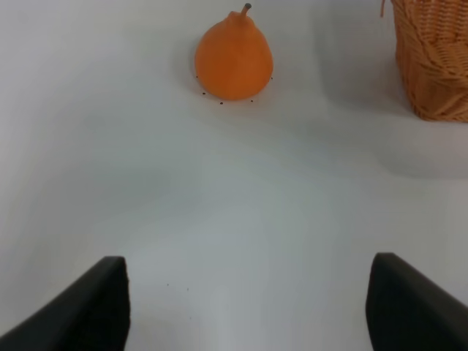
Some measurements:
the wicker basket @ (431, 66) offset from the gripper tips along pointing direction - 272 mm.
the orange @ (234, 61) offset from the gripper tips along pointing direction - 353 mm.
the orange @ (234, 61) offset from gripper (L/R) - Left by 5 mm.
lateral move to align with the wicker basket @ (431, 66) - Right by 158 mm.
